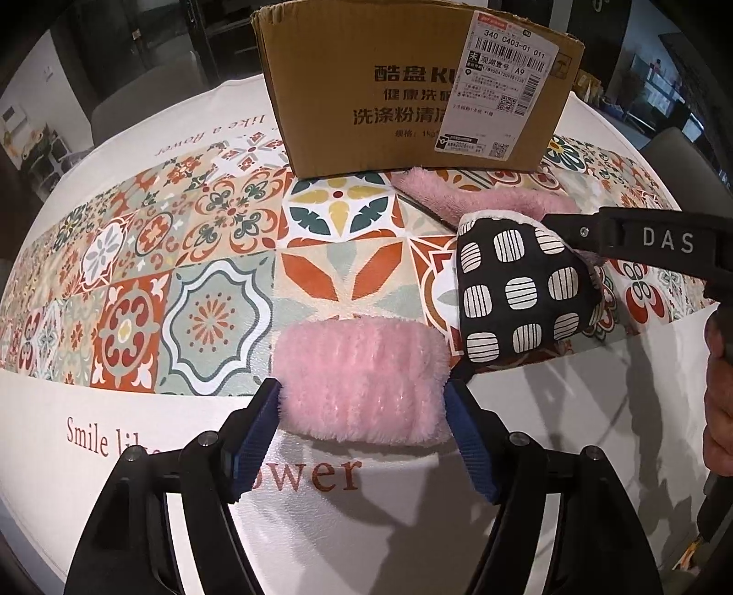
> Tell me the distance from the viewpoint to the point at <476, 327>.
In this image, the depth of the point at <476, 327> is roughly 13.7 centimetres.
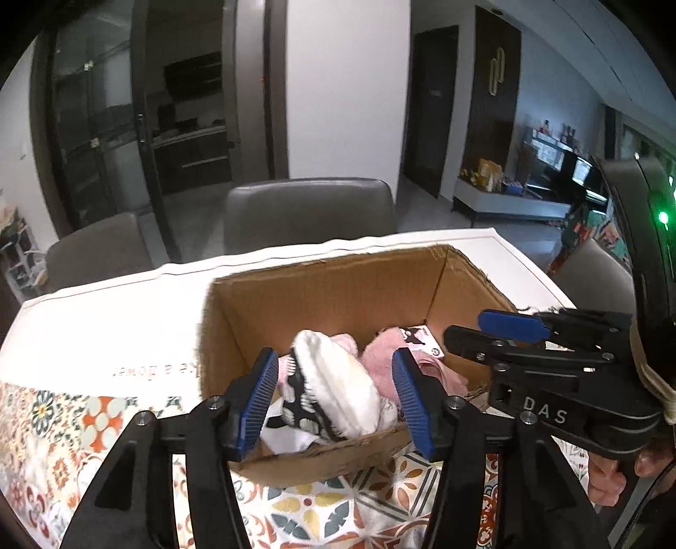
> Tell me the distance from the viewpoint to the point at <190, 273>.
In this image, the depth of the point at <190, 273> is roughly 44.3 centimetres.
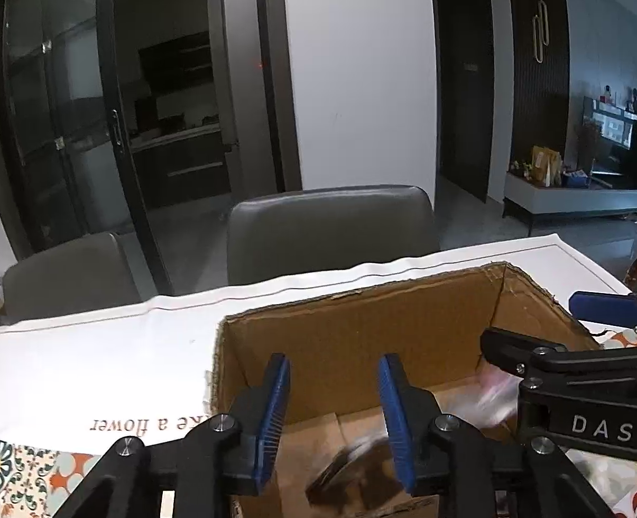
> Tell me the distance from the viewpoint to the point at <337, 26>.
In this image, the depth of the point at <337, 26> is roughly 98.6 centimetres.
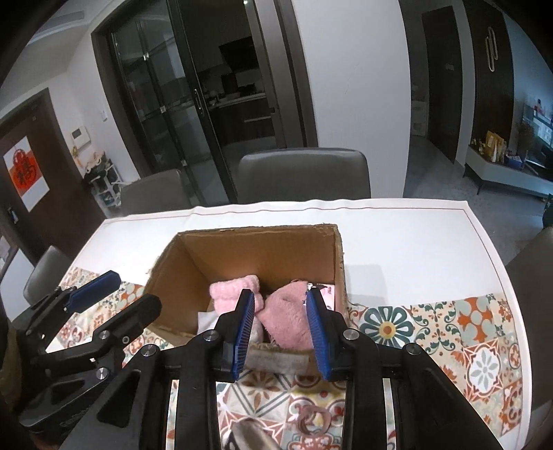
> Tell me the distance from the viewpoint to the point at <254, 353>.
In this image, the depth of the point at <254, 353> is roughly 16.8 centimetres.
